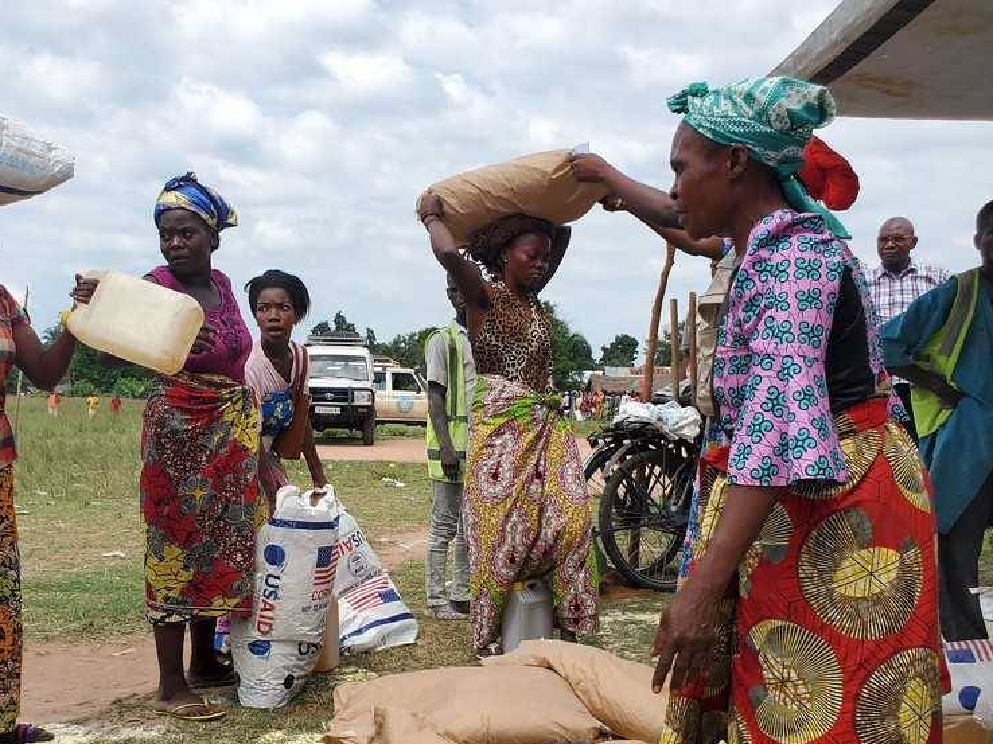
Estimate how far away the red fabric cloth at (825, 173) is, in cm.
252.3
